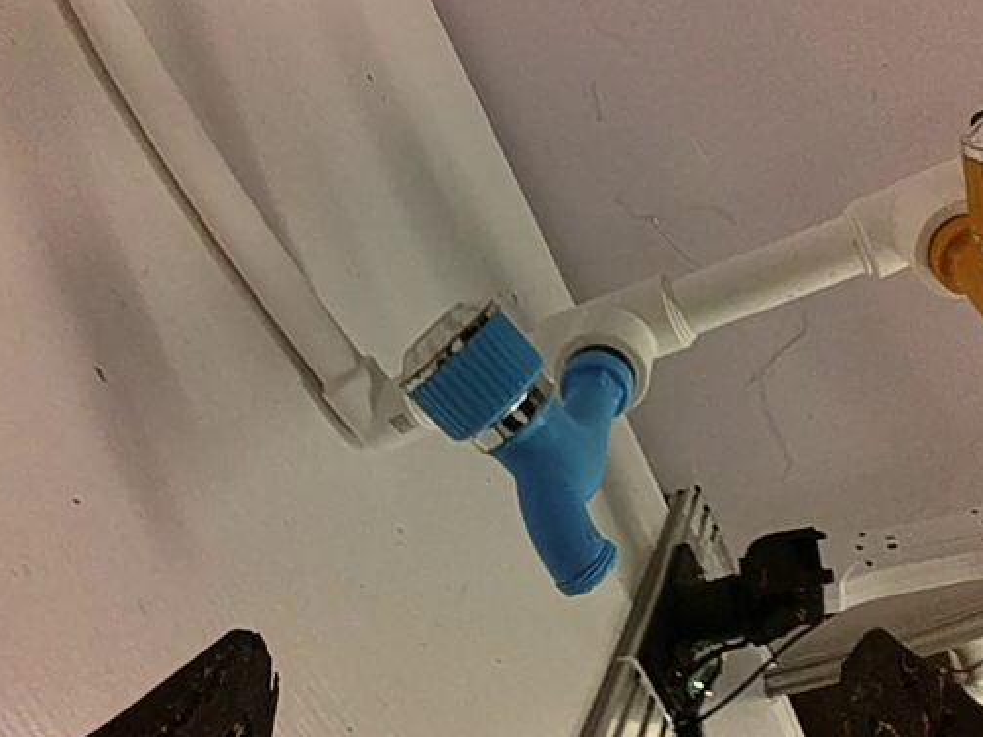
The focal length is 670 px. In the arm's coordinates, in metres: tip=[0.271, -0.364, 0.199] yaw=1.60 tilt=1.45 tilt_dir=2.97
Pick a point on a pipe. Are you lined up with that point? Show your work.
Pipe: pixel (172, 126)
Going straight down, the gripper lands at: (73, 716)
Error right in the picture ≈ -0.101 m, ignoring height (the point only appears right of the landing spot because of the viewpoint)
Error up in the picture ≈ 0.245 m
Picture right, in the arm's axes = (cos(yaw), sin(yaw)) = (cos(1.60), sin(1.60)) = (-0.029, 1.000)
Picture up, in the arm's axes = (-sin(yaw), cos(yaw)) = (-1.000, -0.029)
Move = error right × picture right + error up × picture up = -0.101 × (-0.029, 1.000) + 0.245 × (-1.000, -0.029) = (-0.242, -0.108) m
Target = tip + move = (0.271, -0.364) + (-0.242, -0.108) = (0.029, -0.472) m
Length of the move = √((-0.242)² + (-0.108)²) = 0.265 m
Lined up (within 0.02 m)? 0.265 ≥ 0.02, so no
